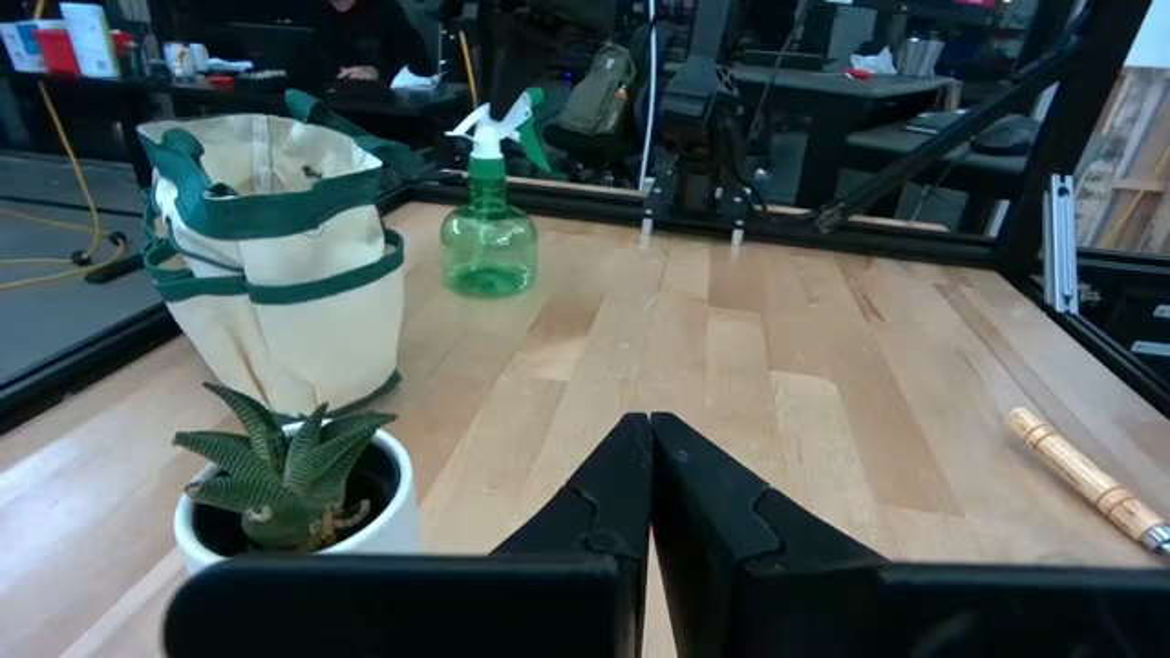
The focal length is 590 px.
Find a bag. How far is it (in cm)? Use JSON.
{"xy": [269, 253], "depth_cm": 25.9}
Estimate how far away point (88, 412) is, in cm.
35.2
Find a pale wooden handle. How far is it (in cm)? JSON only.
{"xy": [1099, 487], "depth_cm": 33.9}
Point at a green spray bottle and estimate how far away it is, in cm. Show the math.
Position in the image: (489, 229)
Endpoints: (489, 297), (499, 120)
Size in pixels = √((499 - 489)² + (297 - 120)²) = 177 px
Real size ≈ 14.9 cm
Depth = focal length × real size / size in pixels = 590 × 14.9 / 177 = 49.7 cm
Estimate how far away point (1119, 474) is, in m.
0.371
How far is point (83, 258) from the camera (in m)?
2.694
